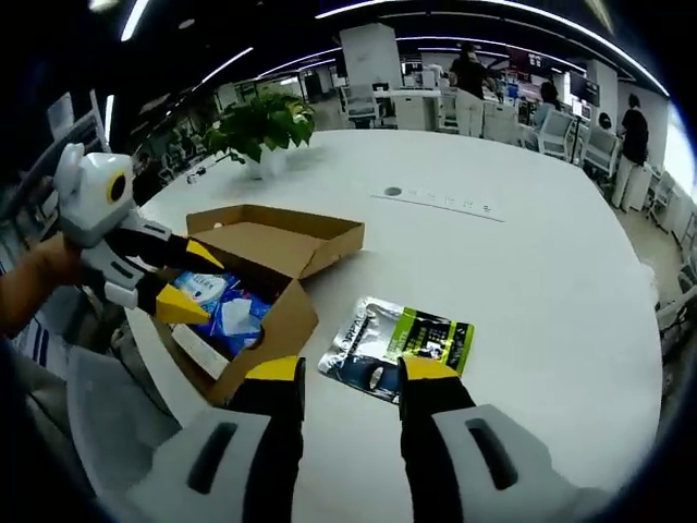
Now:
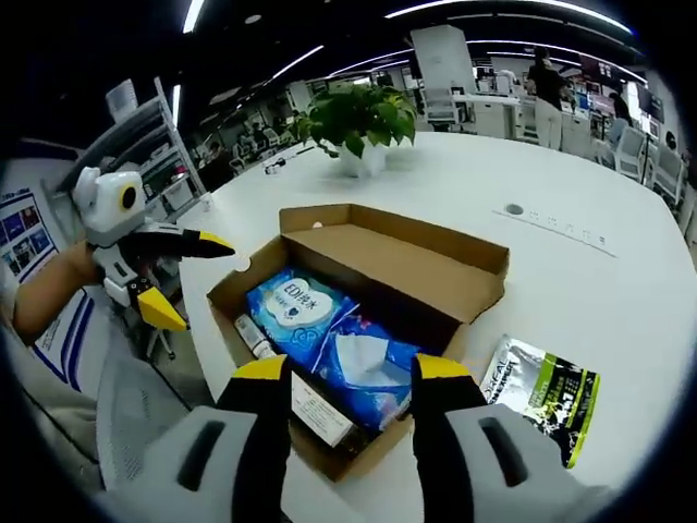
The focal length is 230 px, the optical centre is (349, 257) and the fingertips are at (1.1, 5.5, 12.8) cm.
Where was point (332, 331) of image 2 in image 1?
[221, 302]
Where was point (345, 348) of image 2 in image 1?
[226, 310]
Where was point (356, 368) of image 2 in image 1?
[232, 322]
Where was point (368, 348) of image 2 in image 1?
[239, 307]
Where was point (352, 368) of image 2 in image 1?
[229, 323]
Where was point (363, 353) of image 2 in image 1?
[236, 311]
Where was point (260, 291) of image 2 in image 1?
[177, 283]
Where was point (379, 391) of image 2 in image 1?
[246, 337]
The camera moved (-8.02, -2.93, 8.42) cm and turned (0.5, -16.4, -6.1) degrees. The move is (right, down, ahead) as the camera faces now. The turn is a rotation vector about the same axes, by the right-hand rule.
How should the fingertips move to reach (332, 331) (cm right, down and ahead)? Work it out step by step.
Match in image 1: (221, 302)
Lens distortion: significant, but it mostly cancels in the depth
Corrected for the turn = (221, 302) rotated by (-0.5, 16.4, 6.1) degrees = (293, 290)
Shift in y = 290 - 331 = -41 px
Pixels from centre = 290 - 257 = 33 px
Depth = (focal length * move down - pixels from centre * move ahead) / shift = (230 * (-2.93) - 33 * 8.42) / (-41) = (-673.9 - 277.86) / (-41) = -951.76 / (-41) = 23.2 cm
Right of the camera ≈ -1.7 cm
Down from the camera ≈ 7.8 cm
Offset = (right, down, depth) - fingertips = (-1.7, 7.8, 23.2) - (1.1, 5.5, 12.8) = (-2.8, 2.3, 10.4) cm
Between the fingers? no
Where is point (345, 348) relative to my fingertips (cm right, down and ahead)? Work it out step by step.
Match in image 1: (226, 310)
Lens distortion: significant, but it mostly cancels in the depth
Corrected for the turn = (226, 310) rotated by (-0.5, 16.4, 6.1) degrees = (297, 298)
Shift in y = 298 - 348 = -50 px
Pixels from centre = 298 - 257 = 41 px
Depth = (focal length * move down - pixels from centre * move ahead) / shift = (230 * (-2.93) - 41 * 8.42) / (-50) = (-673.9 - 345.22) / (-50) = -1019.12 / (-50) = 20.4 cm
Right of the camera ≈ -0.3 cm
Down from the camera ≈ 8.5 cm
Offset = (right, down, depth) - fingertips = (-0.3, 8.5, 20.4) - (1.1, 5.5, 12.8) = (-1.4, 3.0, 7.6) cm
Between the fingers? no
